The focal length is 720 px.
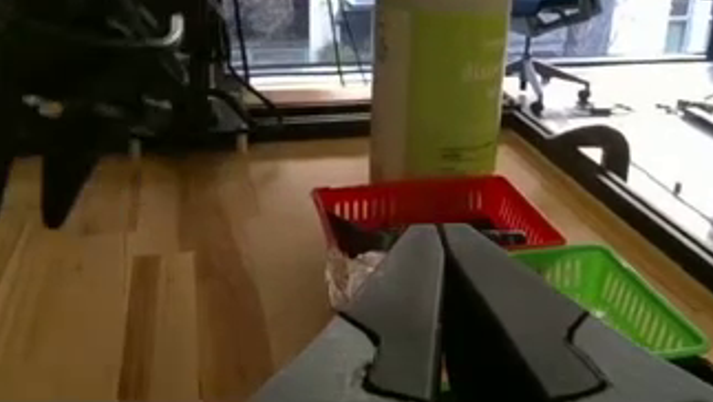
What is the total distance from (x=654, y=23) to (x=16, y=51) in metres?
3.94

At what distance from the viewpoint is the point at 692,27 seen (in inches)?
151.01

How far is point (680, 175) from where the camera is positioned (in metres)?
2.84

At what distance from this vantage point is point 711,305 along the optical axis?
500 millimetres

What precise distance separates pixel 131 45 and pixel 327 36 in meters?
3.09

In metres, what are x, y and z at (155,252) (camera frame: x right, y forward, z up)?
(-0.151, 0.551, -0.038)

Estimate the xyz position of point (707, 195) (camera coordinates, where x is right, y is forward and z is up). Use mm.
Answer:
(1332, 2673, 23)

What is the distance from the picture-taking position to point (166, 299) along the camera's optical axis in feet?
1.63

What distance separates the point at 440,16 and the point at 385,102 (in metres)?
0.08

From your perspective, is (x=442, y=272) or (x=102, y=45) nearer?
(x=442, y=272)

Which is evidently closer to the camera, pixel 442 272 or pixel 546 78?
pixel 442 272

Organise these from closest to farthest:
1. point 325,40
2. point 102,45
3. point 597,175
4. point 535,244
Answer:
point 102,45 < point 535,244 < point 597,175 < point 325,40

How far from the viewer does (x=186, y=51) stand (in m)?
0.70

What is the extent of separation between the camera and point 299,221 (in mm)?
602

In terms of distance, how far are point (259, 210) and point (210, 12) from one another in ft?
0.72

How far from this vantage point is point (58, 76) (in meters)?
0.42

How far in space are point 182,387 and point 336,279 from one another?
11.8 cm

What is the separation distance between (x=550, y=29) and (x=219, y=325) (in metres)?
3.24

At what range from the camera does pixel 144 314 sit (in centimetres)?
47.8

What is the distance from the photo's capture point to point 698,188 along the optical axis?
273.4 cm

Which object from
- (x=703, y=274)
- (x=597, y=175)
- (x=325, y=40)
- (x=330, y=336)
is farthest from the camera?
(x=325, y=40)

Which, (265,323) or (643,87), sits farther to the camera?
(643,87)

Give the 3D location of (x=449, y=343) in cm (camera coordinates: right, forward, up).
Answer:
(1.2, 9.3, -1.8)
